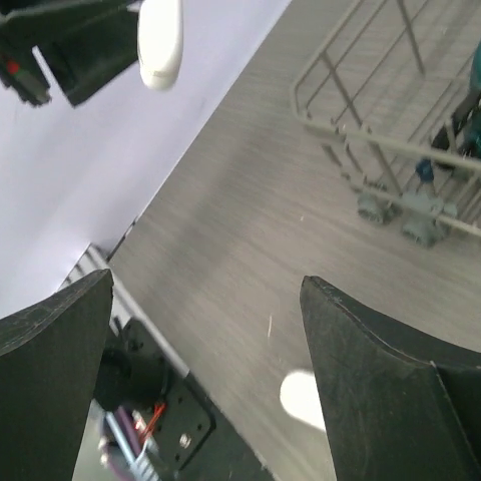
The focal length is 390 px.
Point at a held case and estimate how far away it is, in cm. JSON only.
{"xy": [159, 39], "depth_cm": 19.6}
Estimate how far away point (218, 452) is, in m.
0.385
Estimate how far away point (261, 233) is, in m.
0.466
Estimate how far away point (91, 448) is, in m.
0.492
